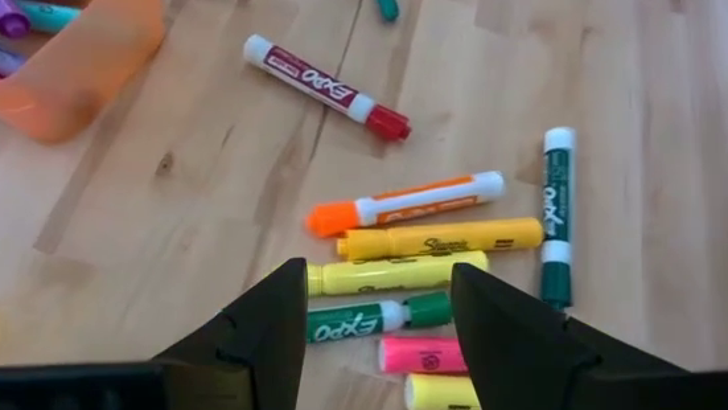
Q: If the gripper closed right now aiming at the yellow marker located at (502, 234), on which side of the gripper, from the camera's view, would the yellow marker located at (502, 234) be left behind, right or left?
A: right
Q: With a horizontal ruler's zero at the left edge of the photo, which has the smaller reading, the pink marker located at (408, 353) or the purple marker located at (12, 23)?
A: the purple marker
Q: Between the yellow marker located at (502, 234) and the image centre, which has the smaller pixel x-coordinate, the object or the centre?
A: the centre
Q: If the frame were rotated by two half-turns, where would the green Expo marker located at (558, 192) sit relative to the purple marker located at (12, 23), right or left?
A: right
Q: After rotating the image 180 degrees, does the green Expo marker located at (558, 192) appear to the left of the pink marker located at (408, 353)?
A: yes
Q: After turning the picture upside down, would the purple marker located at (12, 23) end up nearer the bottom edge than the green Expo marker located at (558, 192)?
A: yes
